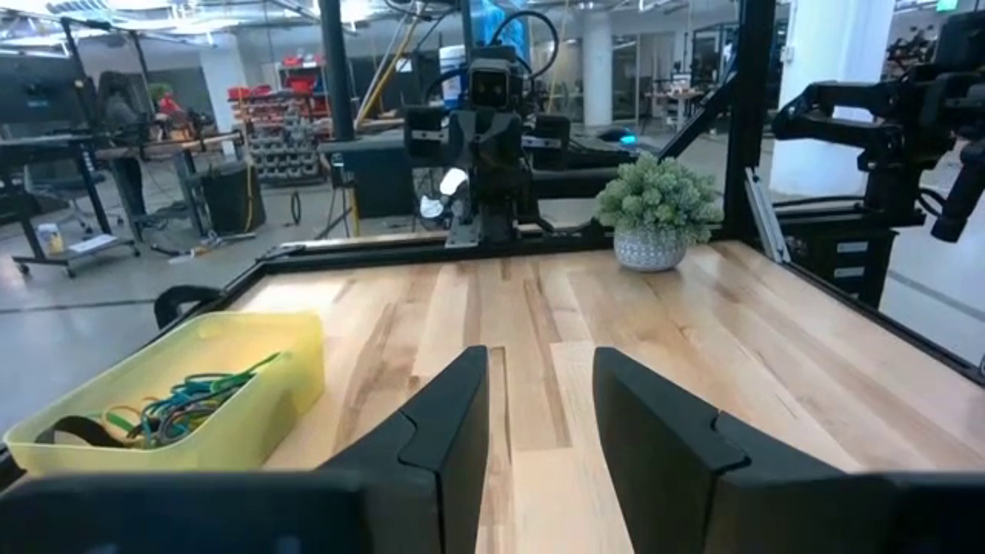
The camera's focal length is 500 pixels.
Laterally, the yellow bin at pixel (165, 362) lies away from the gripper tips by 241 millimetres to the left.
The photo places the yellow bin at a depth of 343 millimetres.
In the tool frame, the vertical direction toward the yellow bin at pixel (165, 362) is down.
